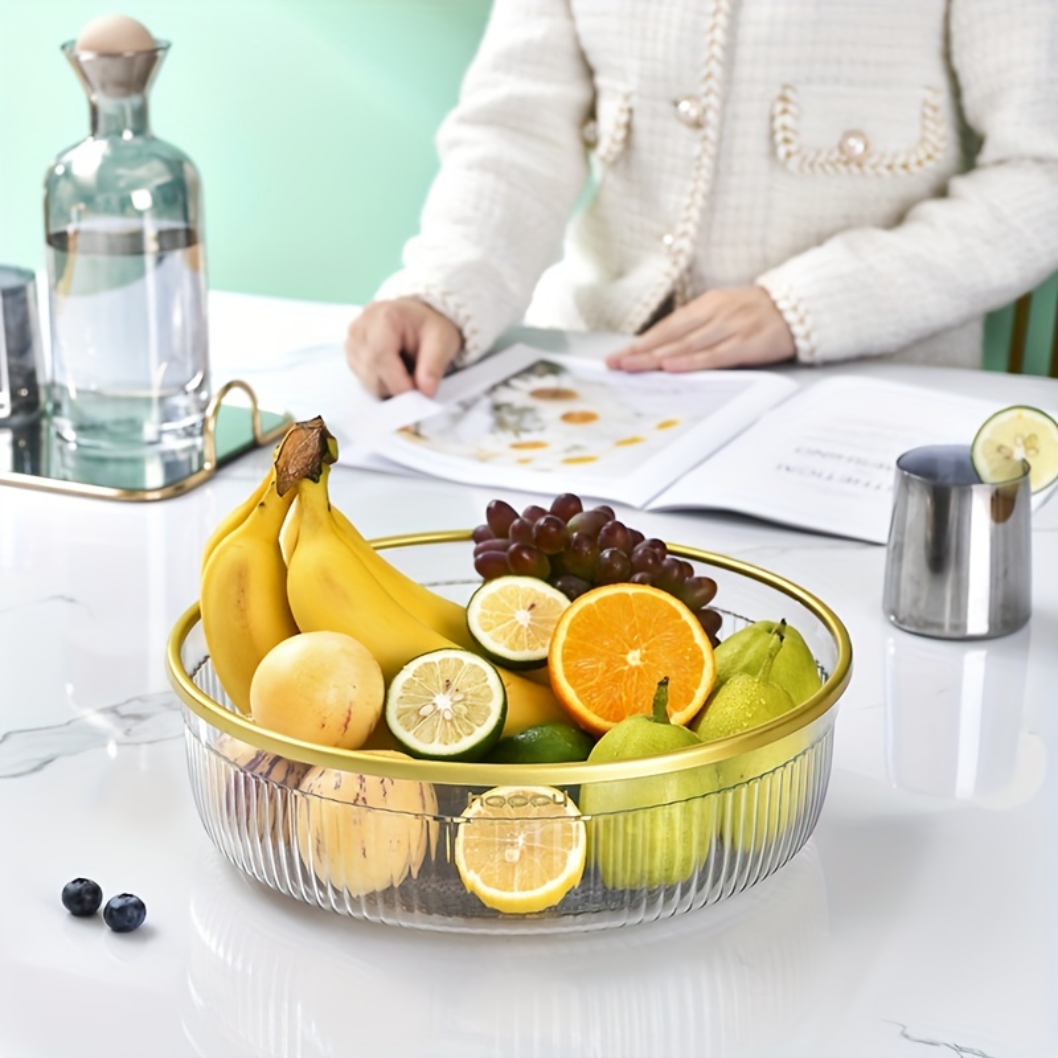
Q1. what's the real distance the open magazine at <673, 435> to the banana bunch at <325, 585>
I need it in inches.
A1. roughly 21.7 in

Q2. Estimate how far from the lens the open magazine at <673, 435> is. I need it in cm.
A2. roughly 153.6 cm

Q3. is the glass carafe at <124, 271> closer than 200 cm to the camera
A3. yes

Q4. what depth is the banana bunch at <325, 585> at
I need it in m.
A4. roughly 1.022 m

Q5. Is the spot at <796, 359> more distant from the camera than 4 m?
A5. no

